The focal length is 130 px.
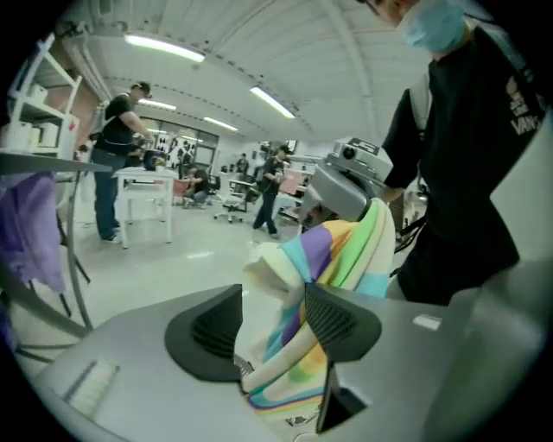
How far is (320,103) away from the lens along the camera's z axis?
6.935 ft

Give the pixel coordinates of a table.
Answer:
(142, 181)

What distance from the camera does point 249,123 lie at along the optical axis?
392.8cm

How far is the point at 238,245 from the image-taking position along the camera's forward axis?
170.1cm

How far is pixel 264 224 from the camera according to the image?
9.010 feet

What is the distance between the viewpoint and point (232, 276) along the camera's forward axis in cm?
113.8

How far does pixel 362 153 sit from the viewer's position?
0.511 feet

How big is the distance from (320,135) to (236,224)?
3868 mm

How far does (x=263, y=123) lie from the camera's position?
3773 millimetres

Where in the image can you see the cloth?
(339, 249)

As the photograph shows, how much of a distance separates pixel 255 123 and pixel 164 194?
13.786 ft

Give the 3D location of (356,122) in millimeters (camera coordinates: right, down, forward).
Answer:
(1879, -2322, 2310)

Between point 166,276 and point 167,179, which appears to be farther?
point 167,179

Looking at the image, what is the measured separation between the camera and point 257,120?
11.928ft

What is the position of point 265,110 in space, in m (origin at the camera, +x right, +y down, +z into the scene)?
(-0.273, -3.046, 2.909)

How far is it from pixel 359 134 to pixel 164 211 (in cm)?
490.0

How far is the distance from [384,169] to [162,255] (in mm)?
1632

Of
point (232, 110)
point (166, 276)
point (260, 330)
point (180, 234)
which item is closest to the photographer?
point (260, 330)

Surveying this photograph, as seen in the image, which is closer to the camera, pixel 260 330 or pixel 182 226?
pixel 260 330
